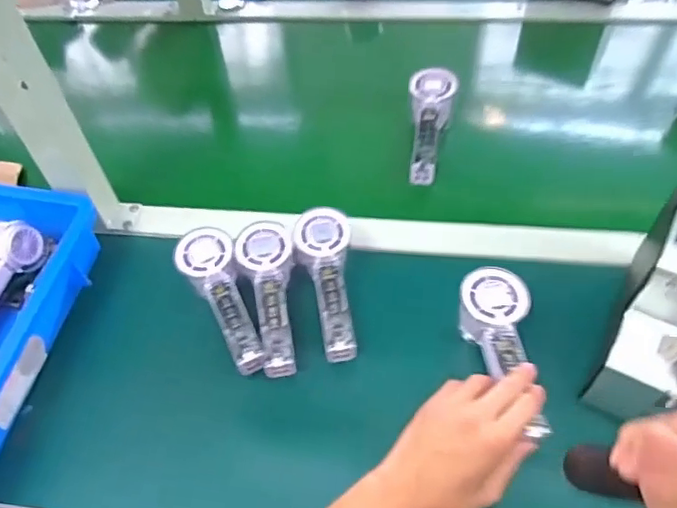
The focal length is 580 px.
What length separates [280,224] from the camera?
60.0cm

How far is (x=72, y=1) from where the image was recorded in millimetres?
1036

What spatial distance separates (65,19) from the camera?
102.5cm

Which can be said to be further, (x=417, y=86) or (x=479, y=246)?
(x=417, y=86)

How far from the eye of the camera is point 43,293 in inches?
21.33

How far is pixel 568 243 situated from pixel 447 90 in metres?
0.250

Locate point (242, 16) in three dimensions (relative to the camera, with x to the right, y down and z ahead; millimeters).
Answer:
(-160, -395, 955)

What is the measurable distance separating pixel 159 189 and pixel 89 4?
438mm

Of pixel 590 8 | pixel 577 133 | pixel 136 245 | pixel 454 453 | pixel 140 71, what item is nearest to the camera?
pixel 454 453

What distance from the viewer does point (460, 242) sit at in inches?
23.74

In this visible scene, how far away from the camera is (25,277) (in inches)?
24.21

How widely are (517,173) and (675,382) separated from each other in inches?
32.35

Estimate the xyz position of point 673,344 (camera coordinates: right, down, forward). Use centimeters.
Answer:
(26.0, 7.0, 45.8)

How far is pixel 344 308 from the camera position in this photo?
0.553 m

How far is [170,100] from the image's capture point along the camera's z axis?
129.2 cm

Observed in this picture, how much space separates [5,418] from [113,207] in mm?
264

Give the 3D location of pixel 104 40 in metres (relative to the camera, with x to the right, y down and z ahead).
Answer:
(-0.481, -0.439, 1.170)

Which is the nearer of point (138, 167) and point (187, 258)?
point (187, 258)

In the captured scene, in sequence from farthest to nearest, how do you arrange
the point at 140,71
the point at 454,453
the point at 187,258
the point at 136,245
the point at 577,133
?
the point at 140,71 > the point at 577,133 > the point at 136,245 > the point at 187,258 > the point at 454,453

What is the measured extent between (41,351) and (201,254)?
18.4cm

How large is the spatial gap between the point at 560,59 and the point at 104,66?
0.903 metres

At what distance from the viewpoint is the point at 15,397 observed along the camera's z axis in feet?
1.752

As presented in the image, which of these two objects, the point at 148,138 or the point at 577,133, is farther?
the point at 148,138
